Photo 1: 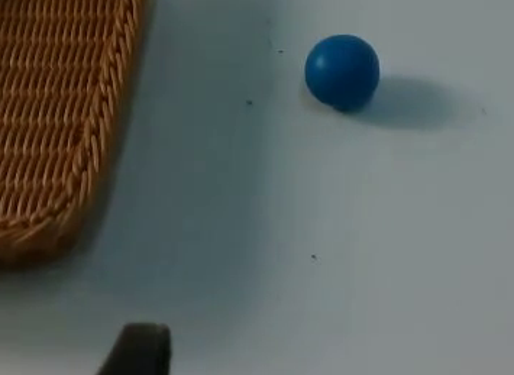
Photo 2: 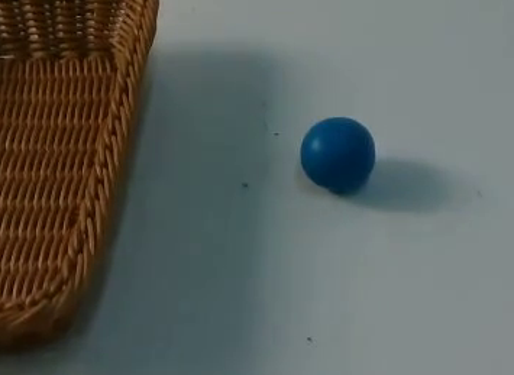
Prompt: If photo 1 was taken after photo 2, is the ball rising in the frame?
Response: Yes

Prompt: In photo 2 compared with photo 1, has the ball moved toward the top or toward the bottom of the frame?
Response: Toward the bottom

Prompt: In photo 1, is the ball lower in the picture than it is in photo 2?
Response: No

